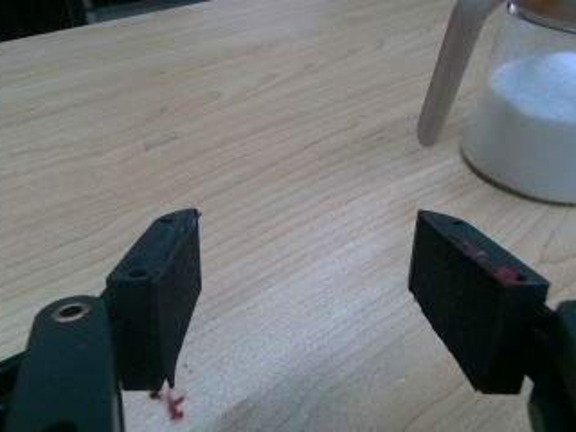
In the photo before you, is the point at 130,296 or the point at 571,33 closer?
the point at 130,296

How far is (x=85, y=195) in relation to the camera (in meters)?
0.196

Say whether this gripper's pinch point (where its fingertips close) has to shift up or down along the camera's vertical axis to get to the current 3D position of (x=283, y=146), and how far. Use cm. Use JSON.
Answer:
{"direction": "up", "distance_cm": 4.8}

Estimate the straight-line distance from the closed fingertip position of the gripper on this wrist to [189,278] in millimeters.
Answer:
36

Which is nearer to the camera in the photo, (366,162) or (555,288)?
(555,288)

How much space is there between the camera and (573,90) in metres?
0.162

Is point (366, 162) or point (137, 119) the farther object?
point (137, 119)

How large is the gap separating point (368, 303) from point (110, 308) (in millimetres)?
102

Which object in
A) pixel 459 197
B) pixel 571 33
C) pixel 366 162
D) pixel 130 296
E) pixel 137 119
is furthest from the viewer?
pixel 137 119

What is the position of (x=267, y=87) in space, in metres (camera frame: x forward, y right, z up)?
(0.289, -0.016, 0.095)

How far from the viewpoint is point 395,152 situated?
224 mm

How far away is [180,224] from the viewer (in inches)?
3.58

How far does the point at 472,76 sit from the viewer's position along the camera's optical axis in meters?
0.298

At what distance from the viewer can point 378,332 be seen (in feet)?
0.458

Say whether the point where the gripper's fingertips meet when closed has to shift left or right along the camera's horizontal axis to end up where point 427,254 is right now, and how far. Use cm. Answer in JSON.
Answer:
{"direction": "right", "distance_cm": 2.9}

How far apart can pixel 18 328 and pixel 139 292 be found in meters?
0.105

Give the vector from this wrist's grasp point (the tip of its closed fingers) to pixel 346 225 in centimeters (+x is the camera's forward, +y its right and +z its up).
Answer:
(6.6, 2.3, 0.3)

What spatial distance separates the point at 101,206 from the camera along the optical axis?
0.190 meters

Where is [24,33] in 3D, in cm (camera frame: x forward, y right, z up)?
(120.8, -84.9, 58.9)

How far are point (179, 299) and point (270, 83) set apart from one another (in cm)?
24.2

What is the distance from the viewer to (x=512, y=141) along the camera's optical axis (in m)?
0.184

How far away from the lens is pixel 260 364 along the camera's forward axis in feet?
0.427

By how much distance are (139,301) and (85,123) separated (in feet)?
0.739

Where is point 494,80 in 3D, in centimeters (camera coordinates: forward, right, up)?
(18.7, 9.7, 6.4)

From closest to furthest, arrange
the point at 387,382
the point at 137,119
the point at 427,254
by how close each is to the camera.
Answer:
the point at 427,254
the point at 387,382
the point at 137,119

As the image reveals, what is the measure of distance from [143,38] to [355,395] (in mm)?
376

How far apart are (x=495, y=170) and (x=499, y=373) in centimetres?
14.8
